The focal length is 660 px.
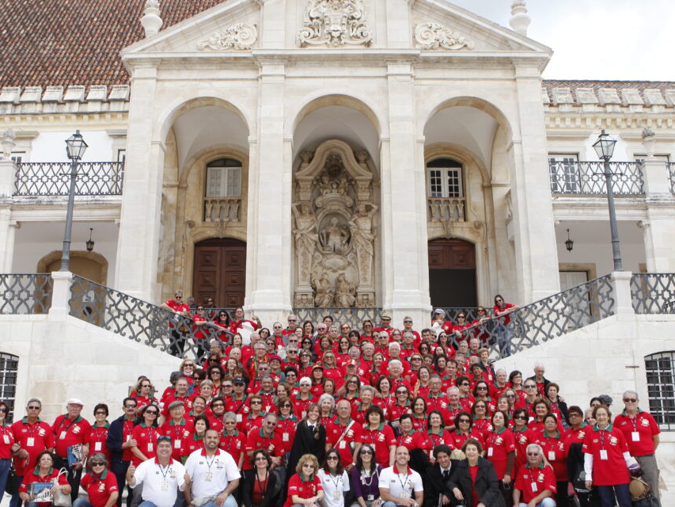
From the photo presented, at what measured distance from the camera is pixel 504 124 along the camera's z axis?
1672 cm

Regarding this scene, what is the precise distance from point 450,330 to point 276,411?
595cm

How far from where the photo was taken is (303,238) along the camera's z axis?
18.9 m

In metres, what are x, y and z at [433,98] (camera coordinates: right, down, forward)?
(2.40, -3.90, 16.60)

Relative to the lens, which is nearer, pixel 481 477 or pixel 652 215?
pixel 481 477

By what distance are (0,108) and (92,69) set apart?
3581 millimetres

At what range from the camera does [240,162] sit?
66.4ft

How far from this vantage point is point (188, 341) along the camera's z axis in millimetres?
12289

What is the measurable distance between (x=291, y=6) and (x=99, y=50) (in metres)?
10.7

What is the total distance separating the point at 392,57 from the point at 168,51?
5651 mm

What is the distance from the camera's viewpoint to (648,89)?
22.7 meters

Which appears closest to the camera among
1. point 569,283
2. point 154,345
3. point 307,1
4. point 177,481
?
point 177,481

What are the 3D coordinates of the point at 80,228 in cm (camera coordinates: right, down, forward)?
(-761, -74, 1913)

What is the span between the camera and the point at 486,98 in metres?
16.6

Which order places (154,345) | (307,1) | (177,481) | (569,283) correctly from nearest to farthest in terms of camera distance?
(177,481) → (154,345) → (307,1) → (569,283)

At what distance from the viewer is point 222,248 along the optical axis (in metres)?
19.6

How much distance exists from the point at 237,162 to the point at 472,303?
8.32 metres

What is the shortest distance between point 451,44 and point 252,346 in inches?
393

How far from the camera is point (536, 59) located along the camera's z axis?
1668 cm

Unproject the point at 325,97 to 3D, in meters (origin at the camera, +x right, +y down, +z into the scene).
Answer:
(-0.30, -3.93, 16.47)

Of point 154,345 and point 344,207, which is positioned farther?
point 344,207

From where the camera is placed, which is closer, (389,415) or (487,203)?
(389,415)

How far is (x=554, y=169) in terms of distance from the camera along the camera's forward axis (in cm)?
1881
